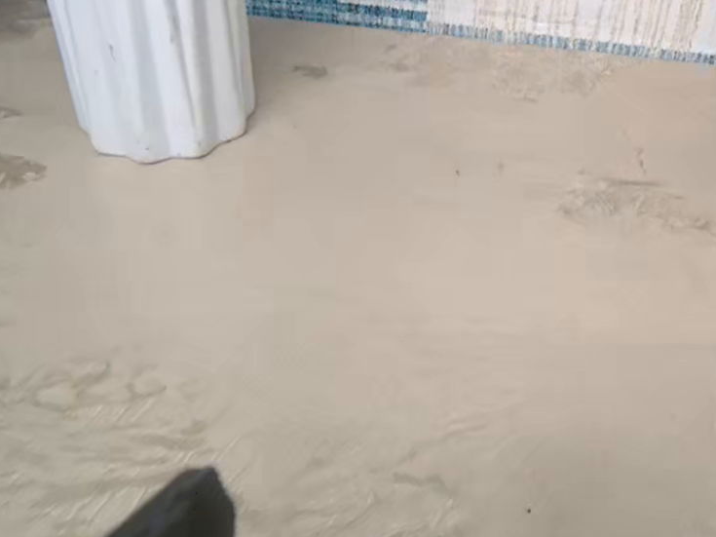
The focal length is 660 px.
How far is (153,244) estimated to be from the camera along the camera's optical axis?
32.5 centimetres

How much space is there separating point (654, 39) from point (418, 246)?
1.008 feet

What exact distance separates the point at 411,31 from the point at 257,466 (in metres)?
0.362

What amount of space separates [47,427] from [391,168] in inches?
6.95

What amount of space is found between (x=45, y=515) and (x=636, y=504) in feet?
0.600

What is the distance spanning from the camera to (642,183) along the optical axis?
0.346 metres

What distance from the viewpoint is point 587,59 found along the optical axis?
0.448 meters

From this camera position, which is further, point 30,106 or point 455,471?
point 30,106

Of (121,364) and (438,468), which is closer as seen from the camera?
(438,468)

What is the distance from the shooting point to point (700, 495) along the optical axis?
0.737 ft

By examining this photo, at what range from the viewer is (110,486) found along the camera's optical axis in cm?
24.8

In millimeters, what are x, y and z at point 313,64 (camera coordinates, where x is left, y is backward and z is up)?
(28, -439, 125)

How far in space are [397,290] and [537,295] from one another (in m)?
0.061

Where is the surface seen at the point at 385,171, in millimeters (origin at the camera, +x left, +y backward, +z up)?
(-16, -358, 49)

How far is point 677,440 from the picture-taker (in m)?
0.239

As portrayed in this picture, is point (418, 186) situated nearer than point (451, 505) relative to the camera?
No

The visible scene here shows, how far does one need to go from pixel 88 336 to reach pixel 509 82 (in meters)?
0.273

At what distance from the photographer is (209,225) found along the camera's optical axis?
332mm

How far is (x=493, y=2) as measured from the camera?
488mm

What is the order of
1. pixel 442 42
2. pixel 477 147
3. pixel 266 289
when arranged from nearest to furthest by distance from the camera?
pixel 266 289 → pixel 477 147 → pixel 442 42

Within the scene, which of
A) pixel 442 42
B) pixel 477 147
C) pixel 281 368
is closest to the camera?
pixel 281 368

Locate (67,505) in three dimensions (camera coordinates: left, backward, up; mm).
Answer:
(81, -245, -63)

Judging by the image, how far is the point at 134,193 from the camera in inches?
13.82
